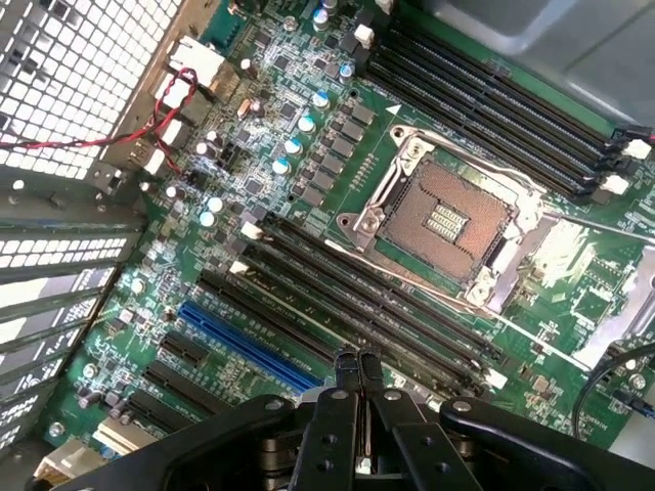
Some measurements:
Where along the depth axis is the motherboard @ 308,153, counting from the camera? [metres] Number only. 0.22
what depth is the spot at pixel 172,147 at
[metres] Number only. 0.22
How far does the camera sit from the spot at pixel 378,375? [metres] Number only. 0.13
